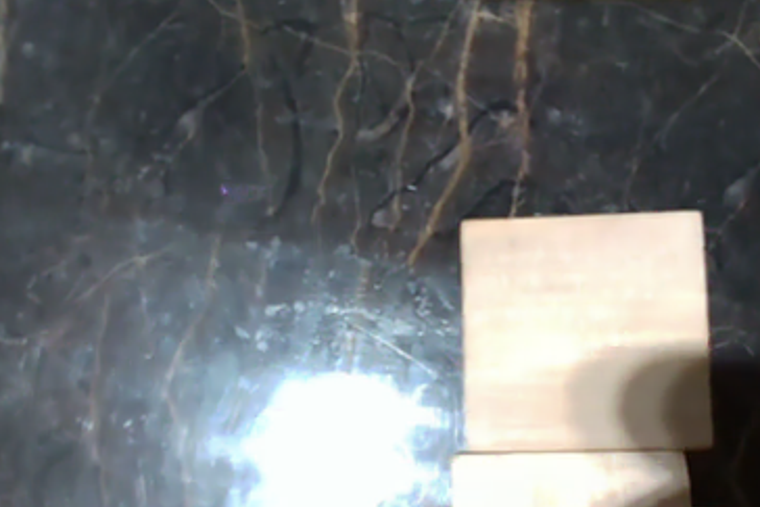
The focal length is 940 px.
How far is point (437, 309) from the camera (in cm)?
24.7
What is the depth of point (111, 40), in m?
0.26
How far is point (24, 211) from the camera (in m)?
0.26
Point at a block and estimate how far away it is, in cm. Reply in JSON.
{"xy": [587, 324], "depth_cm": 19.5}
